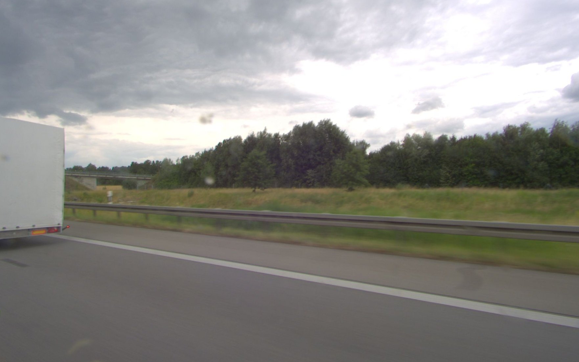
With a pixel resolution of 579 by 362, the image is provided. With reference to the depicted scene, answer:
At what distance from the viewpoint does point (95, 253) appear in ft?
23.5

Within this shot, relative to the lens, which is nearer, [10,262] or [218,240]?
[10,262]

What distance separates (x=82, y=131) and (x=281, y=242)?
5.71 meters

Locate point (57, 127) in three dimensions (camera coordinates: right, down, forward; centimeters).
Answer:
(-543, -120, 747)

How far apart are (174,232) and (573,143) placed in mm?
101689

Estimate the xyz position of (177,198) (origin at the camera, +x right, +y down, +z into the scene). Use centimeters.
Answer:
(-1903, 280, 5434)

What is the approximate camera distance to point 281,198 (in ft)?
136

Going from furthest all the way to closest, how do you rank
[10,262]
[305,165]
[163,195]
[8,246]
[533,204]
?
[305,165], [163,195], [533,204], [8,246], [10,262]

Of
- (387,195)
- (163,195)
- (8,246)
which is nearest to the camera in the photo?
(8,246)

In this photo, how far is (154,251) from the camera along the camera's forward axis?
24.3 ft

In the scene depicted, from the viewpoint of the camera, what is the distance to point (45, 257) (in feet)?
22.2

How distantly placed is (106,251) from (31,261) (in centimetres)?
141

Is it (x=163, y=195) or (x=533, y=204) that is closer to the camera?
(x=533, y=204)

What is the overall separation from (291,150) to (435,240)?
2534 inches

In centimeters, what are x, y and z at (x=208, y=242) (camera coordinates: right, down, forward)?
(-220, 159, 869)

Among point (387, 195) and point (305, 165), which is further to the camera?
point (305, 165)

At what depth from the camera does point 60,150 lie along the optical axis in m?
7.51

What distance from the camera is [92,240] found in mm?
8970

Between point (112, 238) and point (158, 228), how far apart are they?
2.21 metres

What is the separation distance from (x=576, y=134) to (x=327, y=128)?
6220 cm

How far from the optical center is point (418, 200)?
4001cm

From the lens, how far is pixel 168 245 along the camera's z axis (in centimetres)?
810

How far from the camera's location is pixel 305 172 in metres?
71.9
